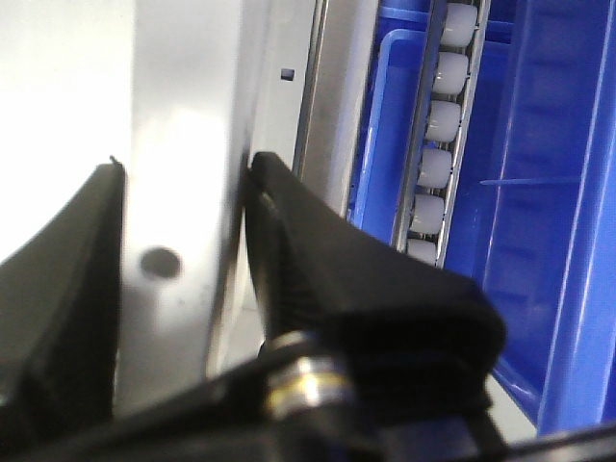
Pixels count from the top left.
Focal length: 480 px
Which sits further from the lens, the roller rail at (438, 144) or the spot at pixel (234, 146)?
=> roller rail at (438, 144)
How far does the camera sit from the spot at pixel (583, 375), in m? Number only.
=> 0.186
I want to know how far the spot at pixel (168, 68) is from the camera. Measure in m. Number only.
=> 0.089
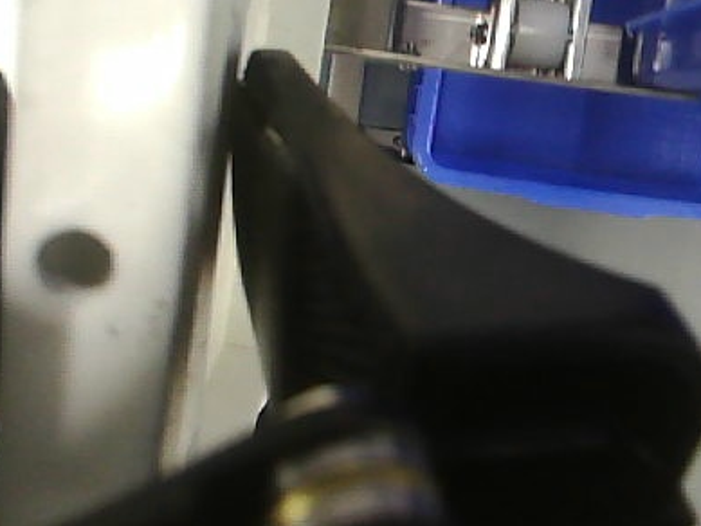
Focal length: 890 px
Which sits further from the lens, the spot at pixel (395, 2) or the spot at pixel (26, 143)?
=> spot at pixel (395, 2)
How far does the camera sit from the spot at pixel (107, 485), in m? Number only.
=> 0.096
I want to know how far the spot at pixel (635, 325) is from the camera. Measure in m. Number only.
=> 0.063
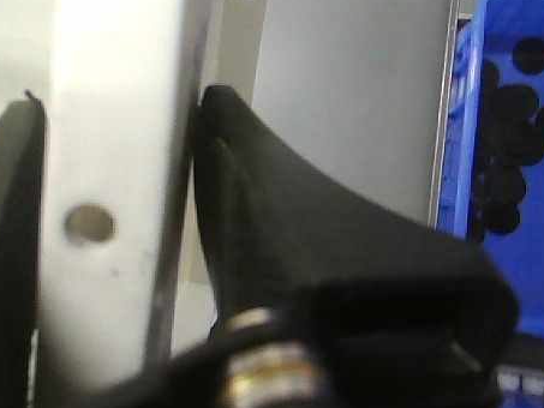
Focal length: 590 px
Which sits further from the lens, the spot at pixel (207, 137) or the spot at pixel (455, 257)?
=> spot at pixel (207, 137)
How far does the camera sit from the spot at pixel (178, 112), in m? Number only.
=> 0.088
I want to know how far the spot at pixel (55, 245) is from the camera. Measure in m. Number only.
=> 0.084
